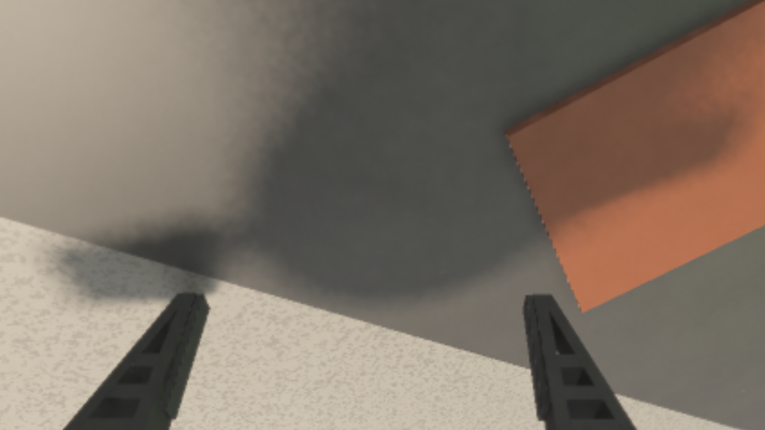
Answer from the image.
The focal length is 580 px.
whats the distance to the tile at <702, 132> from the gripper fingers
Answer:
9.6 cm.
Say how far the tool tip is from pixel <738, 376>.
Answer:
22.9 cm.
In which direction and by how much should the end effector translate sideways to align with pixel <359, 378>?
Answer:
0.8 cm left.
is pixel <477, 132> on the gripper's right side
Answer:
Yep.
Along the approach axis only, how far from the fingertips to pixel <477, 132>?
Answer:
2.2 cm.
